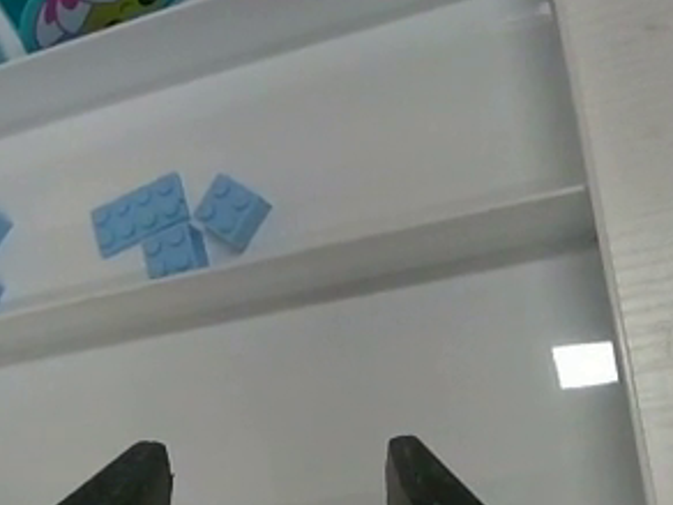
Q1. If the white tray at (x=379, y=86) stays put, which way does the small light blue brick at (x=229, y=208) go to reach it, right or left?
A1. right

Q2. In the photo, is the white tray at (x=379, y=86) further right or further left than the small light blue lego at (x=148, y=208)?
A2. right

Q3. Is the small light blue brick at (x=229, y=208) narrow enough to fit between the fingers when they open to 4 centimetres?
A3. yes

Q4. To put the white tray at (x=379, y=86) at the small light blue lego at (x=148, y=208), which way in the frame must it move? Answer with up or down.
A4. down

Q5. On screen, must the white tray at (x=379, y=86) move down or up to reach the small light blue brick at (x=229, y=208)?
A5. down

